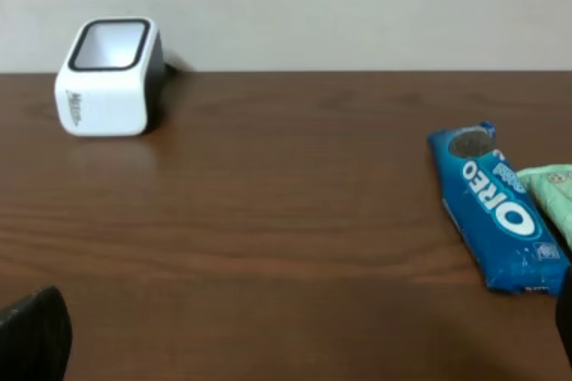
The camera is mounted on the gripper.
Compute the distance along the gripper's forward axis from the finger tips to the blue packet. No need to be exact.
=> 190 mm
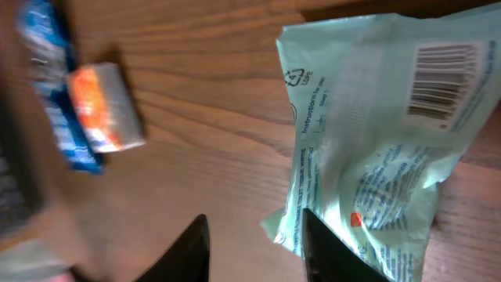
Compute the distance along the gripper's forward axis from the finger tips to the blue packet at column 44, row 34. No need to be exact.
=> 177 mm
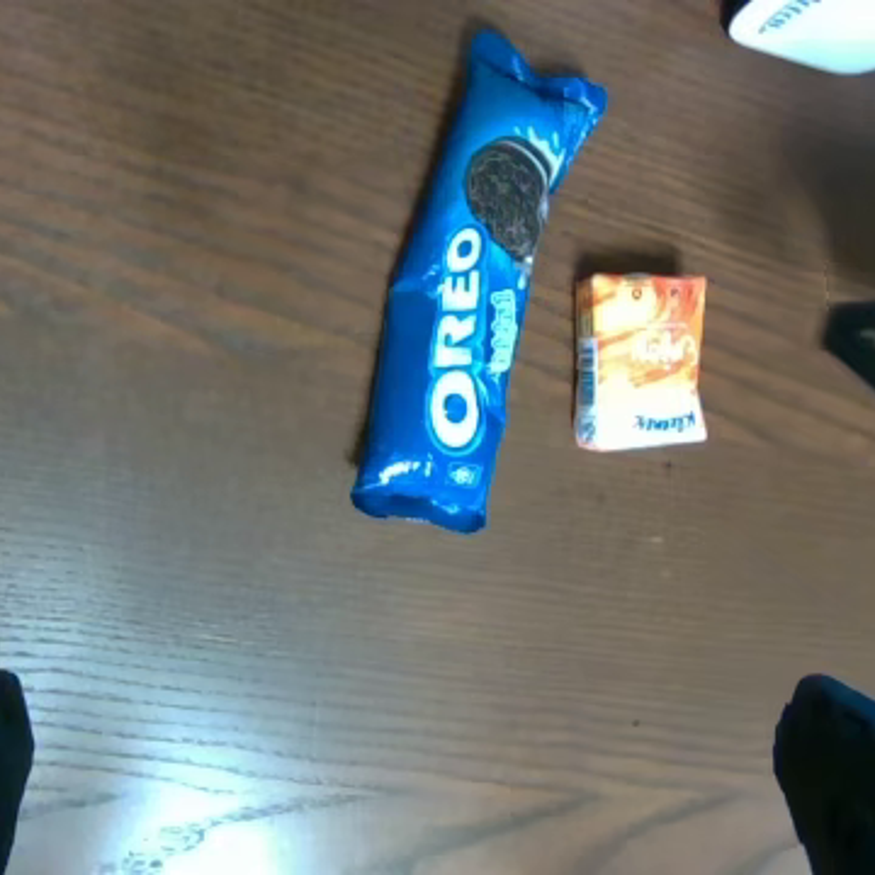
Compute the distance along the gripper's forward axis from the finger tips to the barcode. No need to be exact.
=> 251 mm
